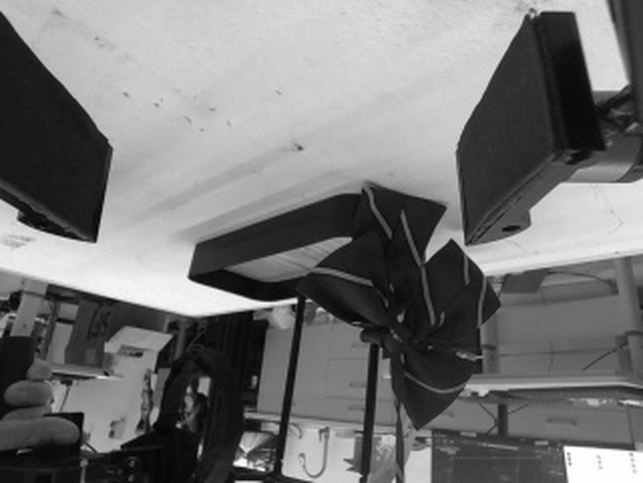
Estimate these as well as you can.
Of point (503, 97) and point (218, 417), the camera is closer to point (503, 97).
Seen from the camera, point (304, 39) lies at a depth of 16.9 cm.
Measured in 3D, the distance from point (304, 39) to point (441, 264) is 19.0 cm.
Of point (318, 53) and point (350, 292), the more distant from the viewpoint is point (350, 292).
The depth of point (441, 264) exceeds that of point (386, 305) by 4.0 cm.
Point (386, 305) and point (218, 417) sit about 12.8 cm from each other.
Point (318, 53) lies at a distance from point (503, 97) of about 11.4 cm.
